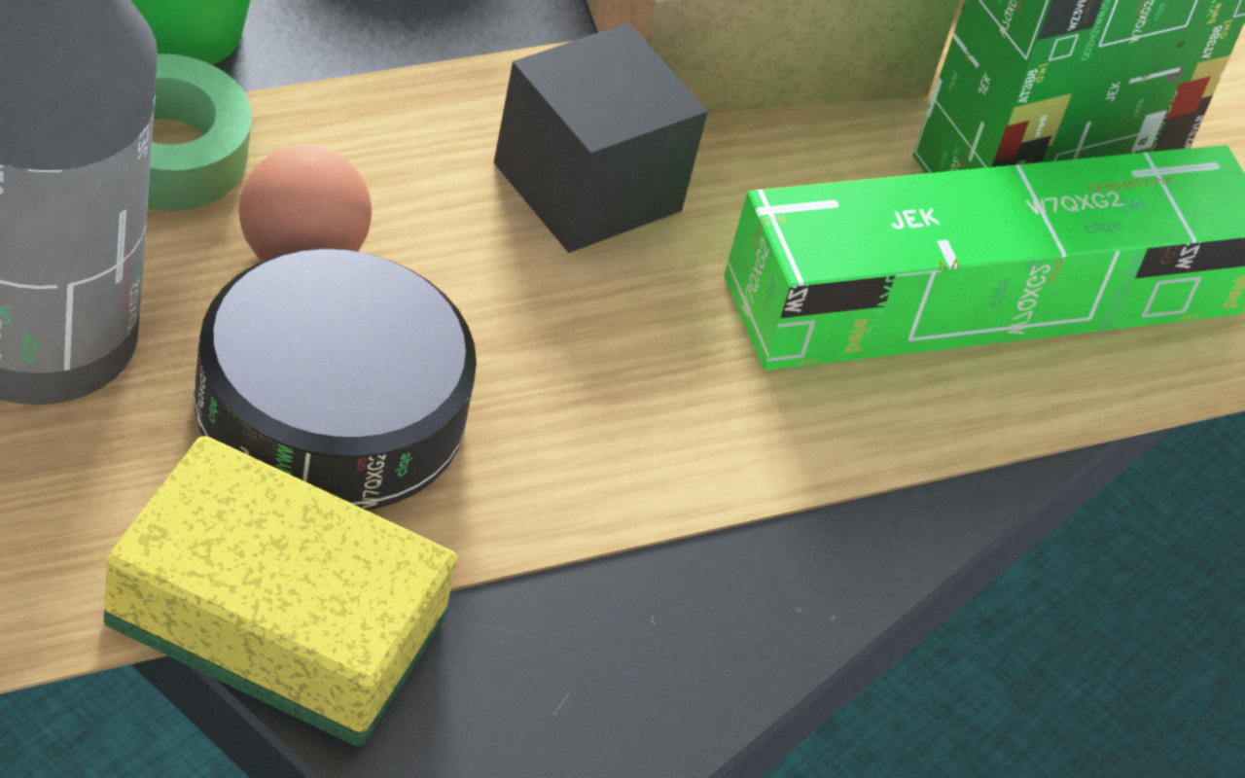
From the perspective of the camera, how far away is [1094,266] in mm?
976

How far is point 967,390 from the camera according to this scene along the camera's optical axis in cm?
97.7

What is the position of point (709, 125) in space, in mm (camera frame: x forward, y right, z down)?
(1041, 31, -93)

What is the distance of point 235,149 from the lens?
0.967 m

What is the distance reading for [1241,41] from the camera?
1.123 metres

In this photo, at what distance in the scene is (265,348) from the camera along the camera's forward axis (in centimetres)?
89.0

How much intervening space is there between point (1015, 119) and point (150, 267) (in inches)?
11.52

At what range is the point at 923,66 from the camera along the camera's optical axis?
1058 mm

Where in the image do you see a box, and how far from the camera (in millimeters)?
(988, 255), 960 millimeters

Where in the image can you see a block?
(598, 136)

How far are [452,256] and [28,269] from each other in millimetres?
166

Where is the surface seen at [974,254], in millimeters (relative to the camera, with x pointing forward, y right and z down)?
(959, 115, -44)

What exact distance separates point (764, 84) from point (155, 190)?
8.77 inches

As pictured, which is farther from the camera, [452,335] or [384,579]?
[452,335]

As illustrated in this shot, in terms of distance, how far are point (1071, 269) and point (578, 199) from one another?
0.165 metres

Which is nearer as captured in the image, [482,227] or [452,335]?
[452,335]

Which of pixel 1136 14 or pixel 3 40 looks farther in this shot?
pixel 1136 14

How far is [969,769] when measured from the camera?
6.501 ft

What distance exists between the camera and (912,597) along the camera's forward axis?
91.6 cm
